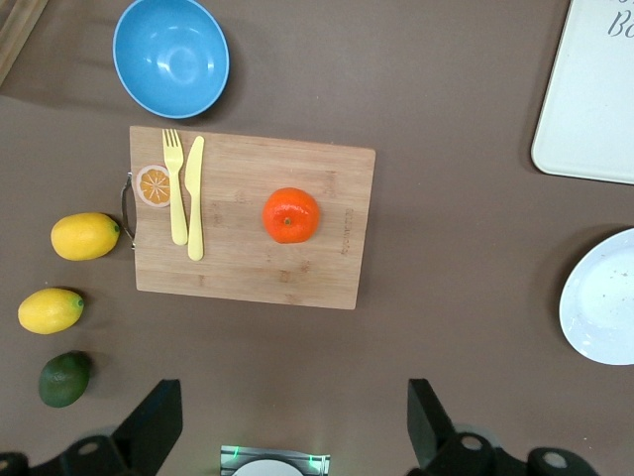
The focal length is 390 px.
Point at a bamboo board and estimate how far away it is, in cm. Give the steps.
Pixel: (245, 267)
Edge pixels: (136, 207), (365, 230)
Size in pixels = √((365 − 136)² + (230 − 207)²) = 230 px
Actual size ≈ 32.6 cm
Distance from the camera = focal length × actual size / size in pixels = 390 × 32.6 / 230 = 55.3 cm
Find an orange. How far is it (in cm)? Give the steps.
Pixel: (289, 212)
Edge pixels: (270, 195), (310, 235)
Size in pixels = √((310 − 270)² + (235 − 195)²) = 57 px
Actual size ≈ 7.3 cm
Distance from the camera = focal length × actual size / size in pixels = 390 × 7.3 / 57 = 49.9 cm
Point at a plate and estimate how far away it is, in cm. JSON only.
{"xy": [597, 297], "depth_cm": 58.6}
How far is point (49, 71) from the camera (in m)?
0.501
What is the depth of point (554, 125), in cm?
51.7
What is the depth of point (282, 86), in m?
0.508
